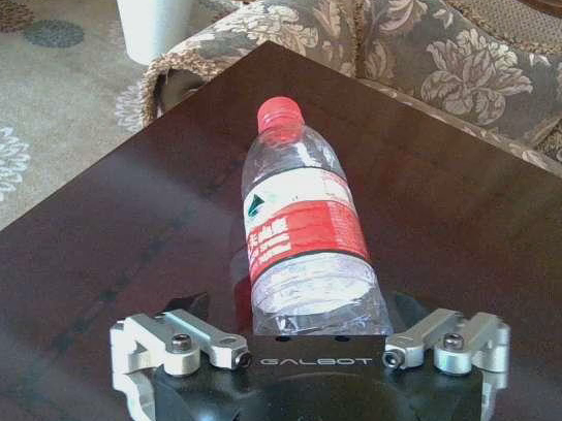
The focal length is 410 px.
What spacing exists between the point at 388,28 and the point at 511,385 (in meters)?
1.132

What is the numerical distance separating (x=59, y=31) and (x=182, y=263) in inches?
76.55

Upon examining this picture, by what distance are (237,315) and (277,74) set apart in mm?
255

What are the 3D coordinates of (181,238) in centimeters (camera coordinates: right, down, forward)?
(-6.2, 1.8, 25.3)

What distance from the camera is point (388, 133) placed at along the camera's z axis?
0.373 meters

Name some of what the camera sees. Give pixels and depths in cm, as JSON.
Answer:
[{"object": "bottle", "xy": [302, 233], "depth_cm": 19.5}, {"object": "white pot", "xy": [154, 10], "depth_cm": 157.2}]

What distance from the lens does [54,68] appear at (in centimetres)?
158.5

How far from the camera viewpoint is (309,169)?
0.725 ft

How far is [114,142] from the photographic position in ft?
4.559

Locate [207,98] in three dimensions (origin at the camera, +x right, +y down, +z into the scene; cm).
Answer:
(-6.4, -9.7, 35.0)

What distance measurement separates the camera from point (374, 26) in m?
1.175

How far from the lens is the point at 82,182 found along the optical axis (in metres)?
0.266

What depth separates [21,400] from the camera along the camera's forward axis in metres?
0.181

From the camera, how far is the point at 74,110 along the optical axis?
4.777ft

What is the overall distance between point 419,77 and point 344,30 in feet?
0.874

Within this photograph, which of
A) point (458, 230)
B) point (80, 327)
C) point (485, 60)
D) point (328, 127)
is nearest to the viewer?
point (80, 327)

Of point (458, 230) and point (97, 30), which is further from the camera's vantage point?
point (97, 30)

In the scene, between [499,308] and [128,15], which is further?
[128,15]
